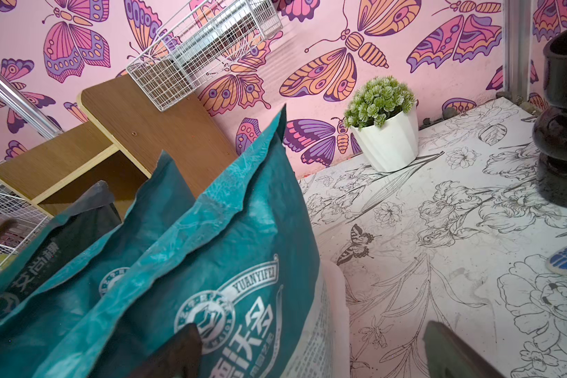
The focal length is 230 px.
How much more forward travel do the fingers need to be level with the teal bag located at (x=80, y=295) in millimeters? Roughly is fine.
Roughly 44 mm

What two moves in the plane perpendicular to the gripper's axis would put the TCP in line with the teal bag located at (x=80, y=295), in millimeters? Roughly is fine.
149 mm to the left, 26 mm down

